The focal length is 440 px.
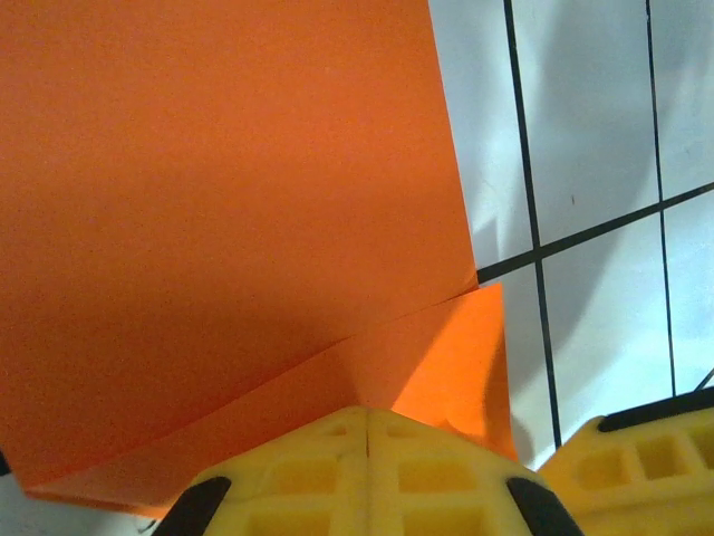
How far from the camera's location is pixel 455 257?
112 mm

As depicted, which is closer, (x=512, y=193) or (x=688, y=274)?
(x=512, y=193)

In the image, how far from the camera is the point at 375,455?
71 millimetres

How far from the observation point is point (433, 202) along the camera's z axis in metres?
0.107

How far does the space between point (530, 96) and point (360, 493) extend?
0.121 meters

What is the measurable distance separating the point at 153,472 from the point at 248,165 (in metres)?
0.054

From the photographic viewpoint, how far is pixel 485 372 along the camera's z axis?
120mm

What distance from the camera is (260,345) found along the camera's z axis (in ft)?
0.263

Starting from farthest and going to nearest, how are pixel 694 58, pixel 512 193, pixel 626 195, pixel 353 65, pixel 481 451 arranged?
pixel 694 58 > pixel 626 195 > pixel 512 193 > pixel 353 65 > pixel 481 451

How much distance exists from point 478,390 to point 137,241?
9.1 cm

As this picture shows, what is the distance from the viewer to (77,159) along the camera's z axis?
0.209 ft

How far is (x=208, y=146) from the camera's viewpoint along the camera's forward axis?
7.5 cm

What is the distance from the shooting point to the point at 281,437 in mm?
79

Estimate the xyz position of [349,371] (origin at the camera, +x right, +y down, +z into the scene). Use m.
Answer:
(-0.001, 0.021, 0.091)

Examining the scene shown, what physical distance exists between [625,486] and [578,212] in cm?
8.9

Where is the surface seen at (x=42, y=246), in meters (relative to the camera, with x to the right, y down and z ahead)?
(-0.044, -0.003, 0.061)

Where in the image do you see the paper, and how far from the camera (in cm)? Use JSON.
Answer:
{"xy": [223, 201], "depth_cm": 7.6}

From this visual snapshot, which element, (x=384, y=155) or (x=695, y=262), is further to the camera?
(x=695, y=262)
